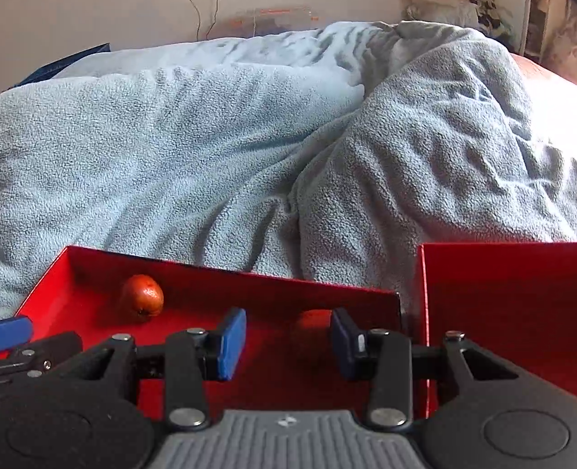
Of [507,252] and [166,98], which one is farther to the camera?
[166,98]

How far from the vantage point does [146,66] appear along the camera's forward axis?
0.551 meters

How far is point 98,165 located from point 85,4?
1693 millimetres

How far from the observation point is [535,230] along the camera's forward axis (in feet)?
0.612

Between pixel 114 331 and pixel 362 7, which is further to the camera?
pixel 362 7

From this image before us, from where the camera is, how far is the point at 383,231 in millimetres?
231

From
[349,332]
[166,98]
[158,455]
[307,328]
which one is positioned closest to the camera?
[158,455]

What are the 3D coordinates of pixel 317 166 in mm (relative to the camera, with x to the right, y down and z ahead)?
(23, -55, 274)

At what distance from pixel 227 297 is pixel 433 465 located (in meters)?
0.183

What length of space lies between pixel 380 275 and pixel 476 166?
112mm

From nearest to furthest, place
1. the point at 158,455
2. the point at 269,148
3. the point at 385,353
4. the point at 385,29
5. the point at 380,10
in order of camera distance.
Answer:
1. the point at 158,455
2. the point at 385,353
3. the point at 269,148
4. the point at 385,29
5. the point at 380,10

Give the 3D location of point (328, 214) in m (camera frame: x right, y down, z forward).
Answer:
(0.028, -0.014, 0.240)

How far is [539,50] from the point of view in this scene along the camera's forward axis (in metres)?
1.306

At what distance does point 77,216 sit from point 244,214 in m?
0.151

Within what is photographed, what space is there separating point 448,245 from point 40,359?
210 millimetres

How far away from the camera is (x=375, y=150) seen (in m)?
0.245

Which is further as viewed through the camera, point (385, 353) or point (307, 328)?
point (307, 328)

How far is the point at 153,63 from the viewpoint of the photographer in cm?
56.0

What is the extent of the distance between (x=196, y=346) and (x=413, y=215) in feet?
0.586

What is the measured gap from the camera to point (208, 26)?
56.33 inches

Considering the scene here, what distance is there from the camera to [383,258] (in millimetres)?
227

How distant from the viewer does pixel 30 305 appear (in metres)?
0.188

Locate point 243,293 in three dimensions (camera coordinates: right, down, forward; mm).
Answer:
(-28, 37, 210)
